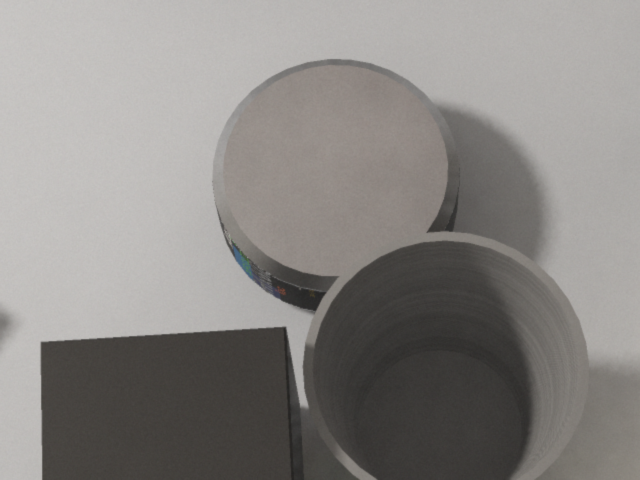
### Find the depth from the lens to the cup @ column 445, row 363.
It's about 74.3 cm away.

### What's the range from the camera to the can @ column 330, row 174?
Somewhere near 73.3 cm.

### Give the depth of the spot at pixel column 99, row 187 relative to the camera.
Around 77.2 cm.

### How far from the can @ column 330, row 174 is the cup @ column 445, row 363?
That's roughly 7.7 cm.

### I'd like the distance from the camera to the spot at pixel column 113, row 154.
It's about 77.6 cm away.

